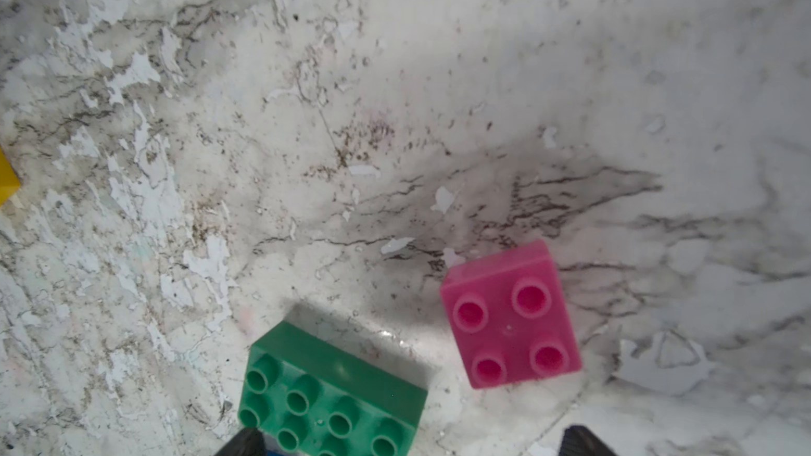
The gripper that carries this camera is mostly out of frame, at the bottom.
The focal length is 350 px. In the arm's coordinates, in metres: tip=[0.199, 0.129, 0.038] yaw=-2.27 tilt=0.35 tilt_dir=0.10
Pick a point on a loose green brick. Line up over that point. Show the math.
Loose green brick: at (333, 410)
Spot straight below the gripper: (429, 375)
Offset right in the image ≈ -0.027 m
Offset up in the image ≈ -0.003 m
Image right, in the arm's axes = (cos(yaw), sin(yaw)) = (cos(-2.27), sin(-2.27)) = (-0.644, -0.765)
Image up, in the arm's axes = (-sin(yaw), cos(yaw)) = (0.765, -0.644)
Move = offset right × image right + offset up × image up = -0.027 × (-0.644, -0.765) + (-0.003) × (0.765, -0.644) = (0.015, 0.023) m
Target = tip + move = (0.199, 0.129) + (0.015, 0.023) = (0.214, 0.152) m
Distance to move = √(0.015² + 0.023²) = 0.027 m
Already lined up (within 0.02 m)? 0.027 ≥ 0.02, so no
